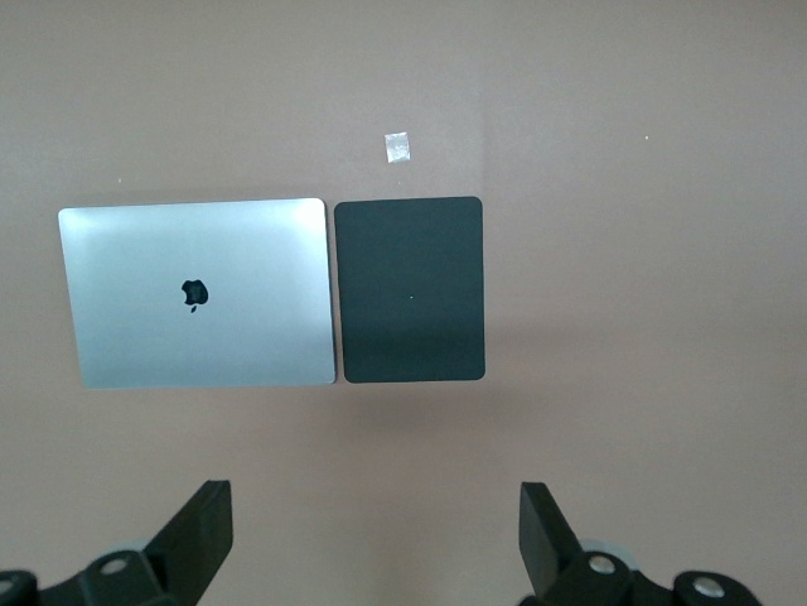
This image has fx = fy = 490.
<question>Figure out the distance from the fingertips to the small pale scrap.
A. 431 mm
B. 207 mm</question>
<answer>A</answer>
